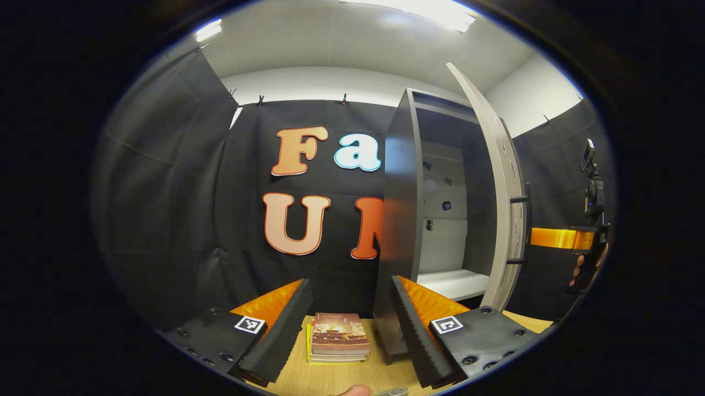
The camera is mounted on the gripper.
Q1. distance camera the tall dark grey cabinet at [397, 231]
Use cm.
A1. 44.3 cm

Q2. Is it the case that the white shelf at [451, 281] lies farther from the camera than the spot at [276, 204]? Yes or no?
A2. no

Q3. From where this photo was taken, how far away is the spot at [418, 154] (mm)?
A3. 358 mm

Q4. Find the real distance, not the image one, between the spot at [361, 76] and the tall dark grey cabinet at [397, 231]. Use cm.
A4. 225.0 cm

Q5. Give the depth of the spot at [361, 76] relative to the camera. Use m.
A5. 1.699 m

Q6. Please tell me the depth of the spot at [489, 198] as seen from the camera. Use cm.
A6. 48.5 cm

